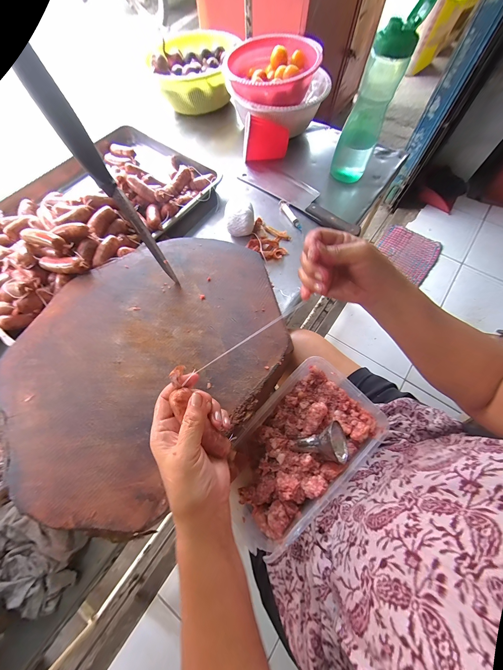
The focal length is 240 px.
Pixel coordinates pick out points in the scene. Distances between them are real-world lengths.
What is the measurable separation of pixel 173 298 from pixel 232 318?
0.108m

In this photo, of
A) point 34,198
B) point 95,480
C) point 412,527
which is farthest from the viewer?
point 34,198

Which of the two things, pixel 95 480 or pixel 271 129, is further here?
pixel 271 129

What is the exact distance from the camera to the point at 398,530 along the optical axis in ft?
0.690

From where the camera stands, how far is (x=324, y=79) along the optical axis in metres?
0.651

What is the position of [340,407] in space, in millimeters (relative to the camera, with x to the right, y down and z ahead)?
(145, 117, 390)

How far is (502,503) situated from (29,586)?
548 millimetres

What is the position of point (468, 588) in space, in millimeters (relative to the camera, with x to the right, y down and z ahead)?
(140, 164, 155)

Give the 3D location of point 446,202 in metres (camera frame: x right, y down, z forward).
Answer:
(1.261, -0.859, 1.560)

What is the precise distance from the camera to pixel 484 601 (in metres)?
0.147

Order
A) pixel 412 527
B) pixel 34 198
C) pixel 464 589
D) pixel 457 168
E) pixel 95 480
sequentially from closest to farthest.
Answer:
pixel 464 589, pixel 412 527, pixel 95 480, pixel 34 198, pixel 457 168

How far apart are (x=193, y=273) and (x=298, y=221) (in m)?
0.301

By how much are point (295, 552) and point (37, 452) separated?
36.8 cm

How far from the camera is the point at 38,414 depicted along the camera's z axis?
0.332 m

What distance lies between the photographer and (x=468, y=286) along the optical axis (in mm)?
1297

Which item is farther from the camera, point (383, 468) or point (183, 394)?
point (383, 468)

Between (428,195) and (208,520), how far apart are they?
6.595 ft

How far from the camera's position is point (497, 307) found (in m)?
1.265

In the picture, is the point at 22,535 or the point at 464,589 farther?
the point at 22,535

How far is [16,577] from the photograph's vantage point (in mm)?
326

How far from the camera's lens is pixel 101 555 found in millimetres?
351

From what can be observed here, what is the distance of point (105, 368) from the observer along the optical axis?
1.171ft

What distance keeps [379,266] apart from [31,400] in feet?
1.616
